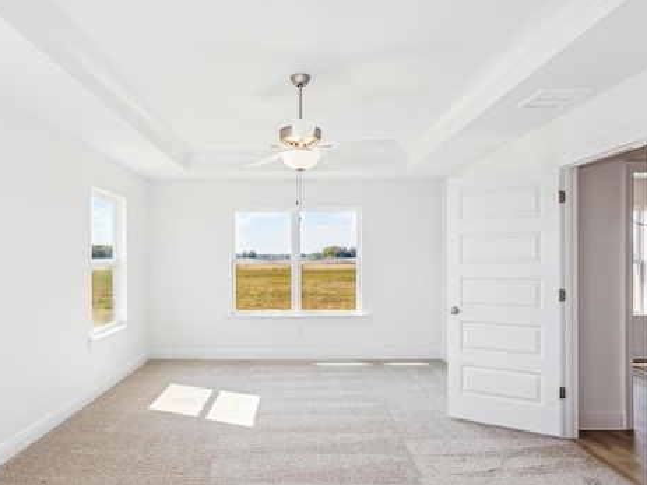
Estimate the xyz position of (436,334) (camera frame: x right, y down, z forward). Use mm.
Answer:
(1503, 1242, 6065)

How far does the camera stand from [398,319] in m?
6.04

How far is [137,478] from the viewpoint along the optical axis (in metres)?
2.63

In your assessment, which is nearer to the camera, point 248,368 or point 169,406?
point 169,406

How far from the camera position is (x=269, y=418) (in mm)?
3706

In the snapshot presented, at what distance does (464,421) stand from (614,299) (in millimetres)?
1523

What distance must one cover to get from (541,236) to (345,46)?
6.79 feet

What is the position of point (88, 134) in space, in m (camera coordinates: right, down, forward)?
(-1.97, -0.90, 3.67)

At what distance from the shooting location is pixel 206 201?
5.89 meters

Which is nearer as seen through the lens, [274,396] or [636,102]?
[636,102]

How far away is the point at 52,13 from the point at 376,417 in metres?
3.58

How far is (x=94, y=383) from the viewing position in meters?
4.14

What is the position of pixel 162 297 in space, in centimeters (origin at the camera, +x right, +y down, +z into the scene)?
(-215, 73, 583)

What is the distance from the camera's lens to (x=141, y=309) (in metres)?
5.52

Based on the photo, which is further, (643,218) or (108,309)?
(643,218)

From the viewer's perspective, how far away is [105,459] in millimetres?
2877

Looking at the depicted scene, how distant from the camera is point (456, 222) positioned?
3.95 m

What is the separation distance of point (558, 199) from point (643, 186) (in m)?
4.08

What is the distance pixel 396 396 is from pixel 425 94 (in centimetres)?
278

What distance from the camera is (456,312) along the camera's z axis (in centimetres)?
389

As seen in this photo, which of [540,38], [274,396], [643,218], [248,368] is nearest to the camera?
[540,38]

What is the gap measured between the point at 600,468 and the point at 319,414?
6.62 ft

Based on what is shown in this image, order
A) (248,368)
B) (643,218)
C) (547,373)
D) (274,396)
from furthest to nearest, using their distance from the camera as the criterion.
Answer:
(643,218) > (248,368) > (274,396) > (547,373)
